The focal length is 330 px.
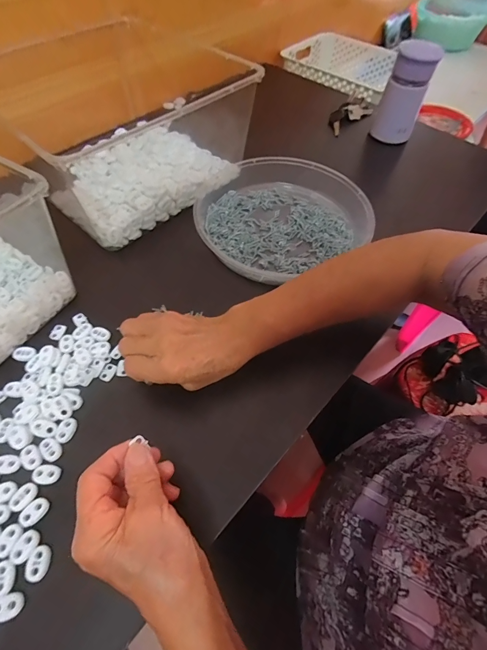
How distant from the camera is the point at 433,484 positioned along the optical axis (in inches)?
10.36

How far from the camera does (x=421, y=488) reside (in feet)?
0.892

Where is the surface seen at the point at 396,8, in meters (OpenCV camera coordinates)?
(0.648, -1.336, 1.396)

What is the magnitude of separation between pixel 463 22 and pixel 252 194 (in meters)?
1.215

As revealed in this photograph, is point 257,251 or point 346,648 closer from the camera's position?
point 346,648

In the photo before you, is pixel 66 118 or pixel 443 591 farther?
pixel 66 118

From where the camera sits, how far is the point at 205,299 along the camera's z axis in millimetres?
446

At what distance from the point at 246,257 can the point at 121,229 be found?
16.4 cm

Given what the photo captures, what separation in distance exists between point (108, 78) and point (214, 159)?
25.7 cm

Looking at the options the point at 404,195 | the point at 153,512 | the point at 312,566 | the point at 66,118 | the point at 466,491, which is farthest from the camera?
the point at 404,195

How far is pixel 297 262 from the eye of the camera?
0.433 metres

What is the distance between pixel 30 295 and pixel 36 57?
44.8cm

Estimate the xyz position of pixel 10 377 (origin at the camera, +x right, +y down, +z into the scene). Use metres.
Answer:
(-0.238, 0.054, 0.337)

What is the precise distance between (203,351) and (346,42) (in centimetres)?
100.5

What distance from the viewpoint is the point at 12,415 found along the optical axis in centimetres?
31.6

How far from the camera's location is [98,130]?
0.649 m

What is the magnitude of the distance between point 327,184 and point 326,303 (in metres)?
0.280

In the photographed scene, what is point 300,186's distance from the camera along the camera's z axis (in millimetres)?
522

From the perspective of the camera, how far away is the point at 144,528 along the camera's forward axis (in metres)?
0.202

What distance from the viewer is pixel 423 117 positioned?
0.886m

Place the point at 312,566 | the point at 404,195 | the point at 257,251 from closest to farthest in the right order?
the point at 312,566 < the point at 257,251 < the point at 404,195

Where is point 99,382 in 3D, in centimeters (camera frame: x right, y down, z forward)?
(-14.8, 5.9, 33.9)

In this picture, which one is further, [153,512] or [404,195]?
[404,195]
